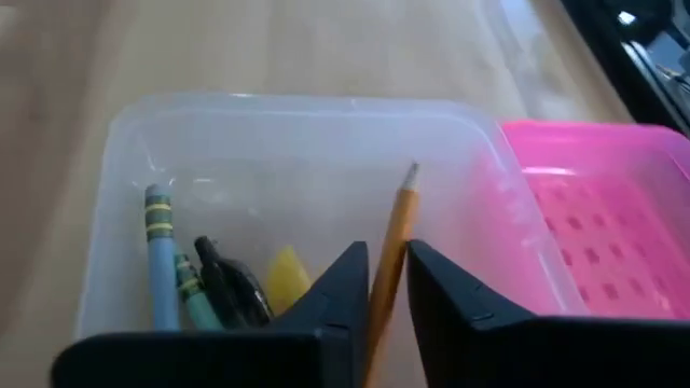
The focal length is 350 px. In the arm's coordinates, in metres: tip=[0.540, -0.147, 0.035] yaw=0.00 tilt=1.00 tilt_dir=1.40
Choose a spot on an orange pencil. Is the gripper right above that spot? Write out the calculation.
Orange pencil: at (401, 217)
Spot straight below the gripper: (359, 288)
Gap right in the image: about 0.002 m
Gap up in the image: about 0.008 m
Image right, in the arm's axes = (cos(yaw), sin(yaw)) = (cos(0.00), sin(0.00)) = (1.000, 0.000)
Image up, in the arm's axes = (-sin(yaw), cos(yaw)) = (0.000, 1.000)
Move = gap right * image right + gap up * image up = 0.002 * (1.000, 0.000) + 0.008 * (0.000, 1.000) = (0.002, 0.008) m
New position = tip + move = (0.540, -0.147) + (0.002, 0.008) = (0.542, -0.139) m
Length of the move = sqrt(0.002^2 + 0.008^2) = 0.008 m
Lined up (within 0.02 m)? 0.008 < 0.02, so yes
